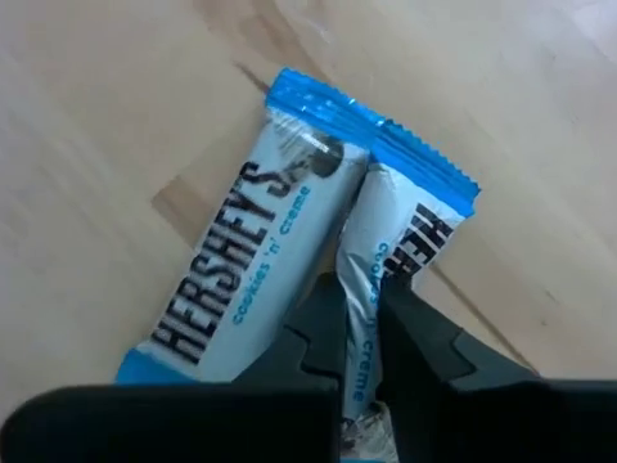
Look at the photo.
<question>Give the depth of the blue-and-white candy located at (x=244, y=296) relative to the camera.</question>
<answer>That's 10 cm.</answer>
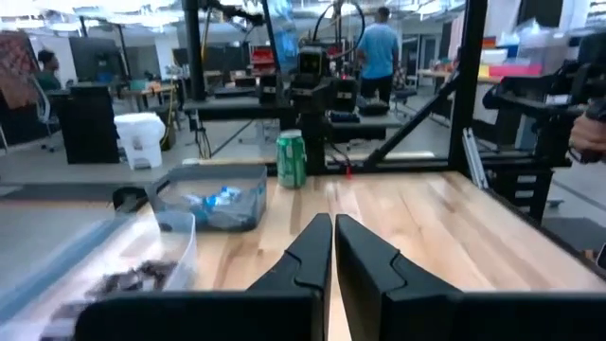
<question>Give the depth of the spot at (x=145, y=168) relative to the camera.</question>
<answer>That's 365 cm.</answer>
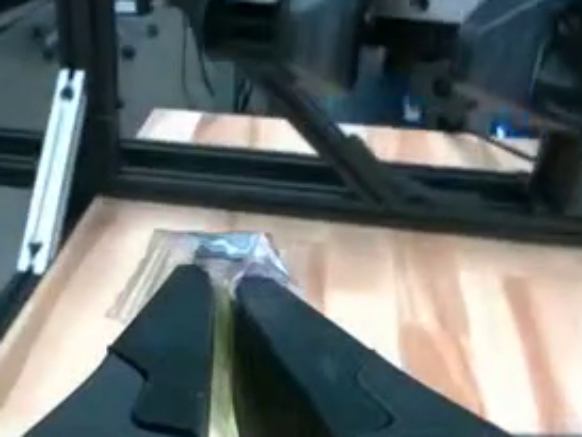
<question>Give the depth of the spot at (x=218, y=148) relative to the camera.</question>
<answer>That's 60 cm.</answer>
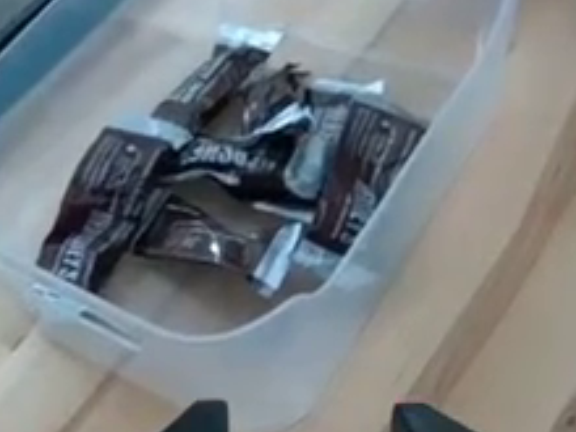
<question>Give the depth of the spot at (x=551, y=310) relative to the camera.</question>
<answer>That's 29 cm.</answer>
